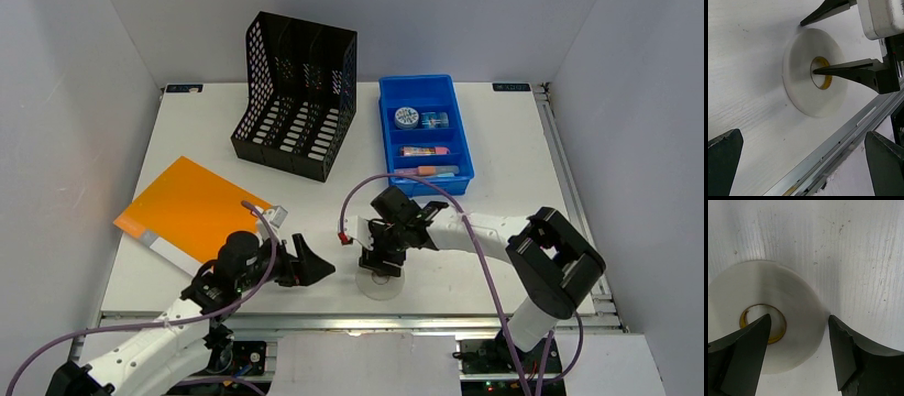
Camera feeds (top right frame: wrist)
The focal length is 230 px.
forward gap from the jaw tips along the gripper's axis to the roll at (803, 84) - 11.0 centimeters
